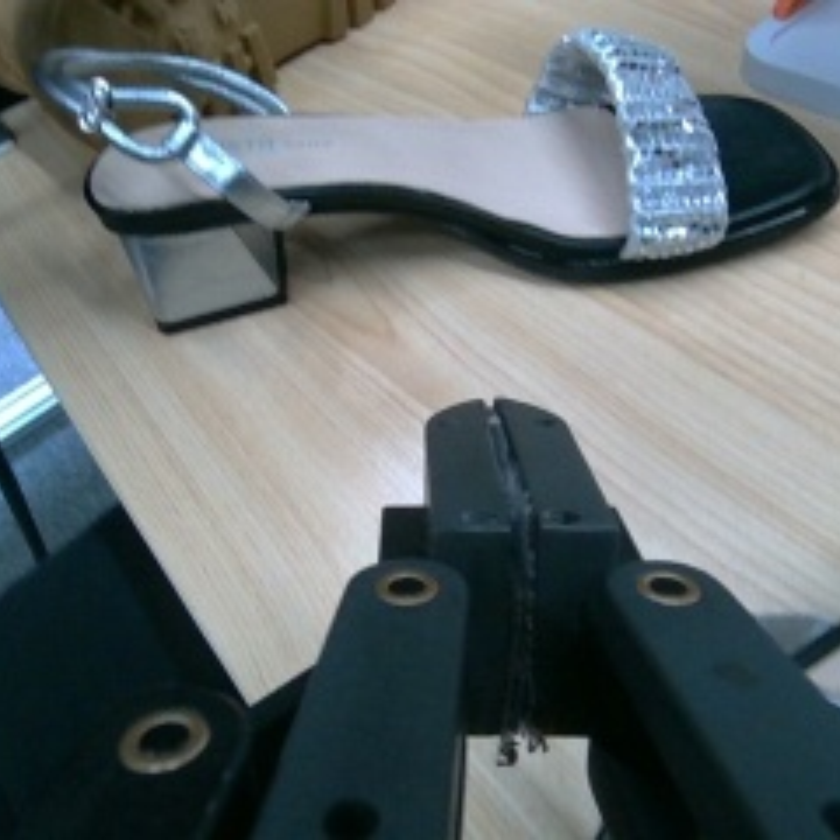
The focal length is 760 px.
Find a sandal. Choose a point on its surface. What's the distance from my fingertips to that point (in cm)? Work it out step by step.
Where the fingertips would meet: pixel (485, 477), depth ≈ 11.2 cm
Sandal: pixel (670, 169), depth ≈ 22.7 cm
Forward = object depth − fingertip depth = 22.7 − 11.2 = 11.5 cm
Right of the fingertips ≈ 6.5 cm
Down from the fingertips ≈ -8.4 cm
Distance = √(forward² + right² + down²) = √(11.5² + 6.5² + (-8.4)²) = 15.7 cm
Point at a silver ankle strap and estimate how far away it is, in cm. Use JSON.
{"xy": [68, 71], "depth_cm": 23.6}
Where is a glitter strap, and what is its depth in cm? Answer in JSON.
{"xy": [610, 71], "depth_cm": 23.9}
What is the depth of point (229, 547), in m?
0.211
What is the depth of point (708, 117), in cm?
26.4
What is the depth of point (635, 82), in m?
0.236
